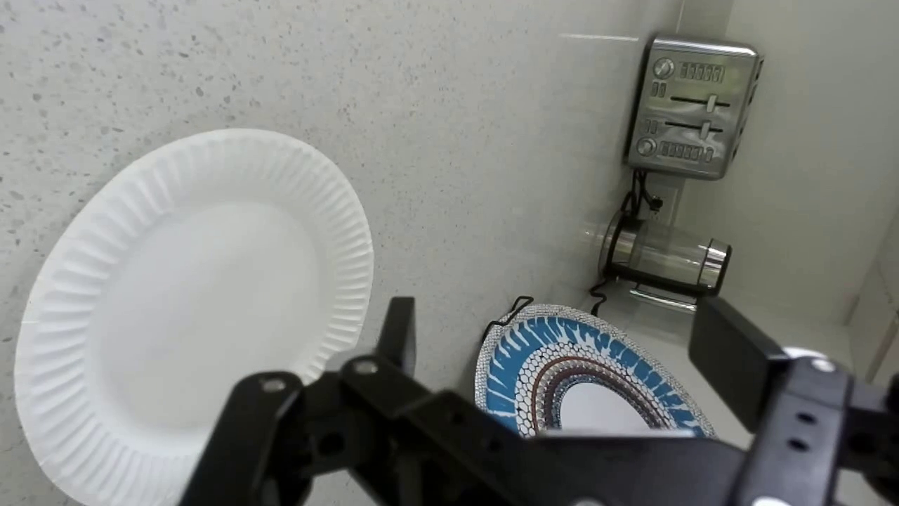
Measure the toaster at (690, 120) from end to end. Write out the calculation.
Real size ≈ 24.7 cm
Edge pixels: (681, 175), (706, 38)
Apparent size = √((706 - 681)² + (175 - 38)²) = 139 px
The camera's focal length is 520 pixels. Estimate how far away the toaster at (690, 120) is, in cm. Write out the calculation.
Depth = focal length × real size / apparent size = 520 × 24.7 / 139 = 92.4 cm
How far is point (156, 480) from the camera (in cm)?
28.7
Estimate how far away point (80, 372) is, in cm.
23.7
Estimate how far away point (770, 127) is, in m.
1.153
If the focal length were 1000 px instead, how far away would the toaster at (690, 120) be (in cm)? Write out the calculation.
Depth = focal length × real size / apparent size = 1000 × 24.7 / 139 = 177.7 cm
